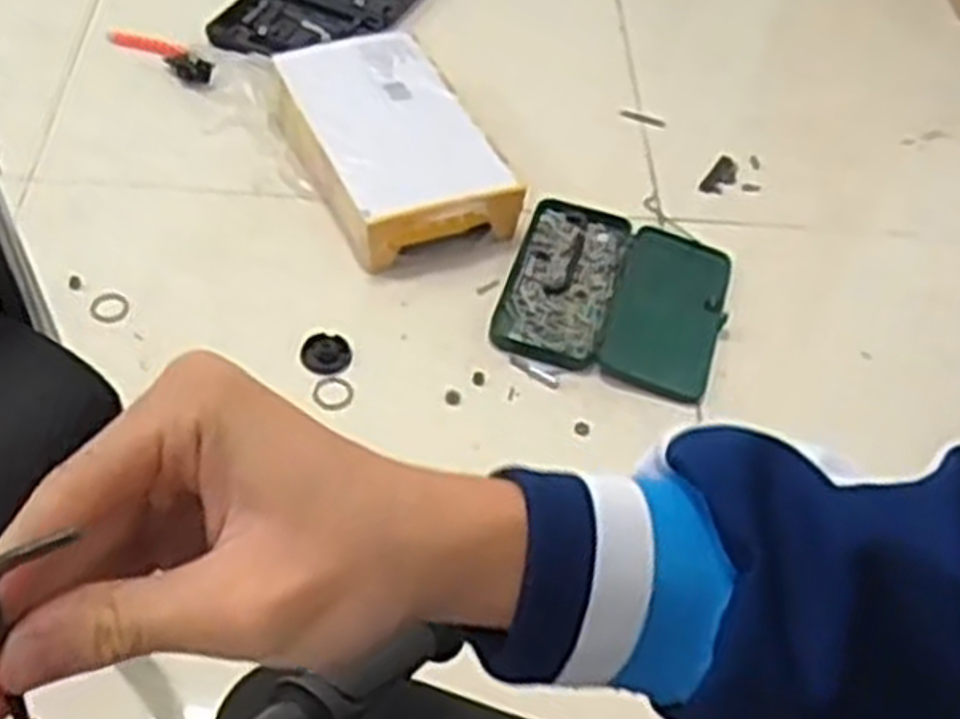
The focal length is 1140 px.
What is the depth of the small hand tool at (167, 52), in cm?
160.0
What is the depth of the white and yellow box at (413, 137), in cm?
144.3
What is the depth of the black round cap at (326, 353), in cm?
127.1
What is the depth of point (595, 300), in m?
1.334
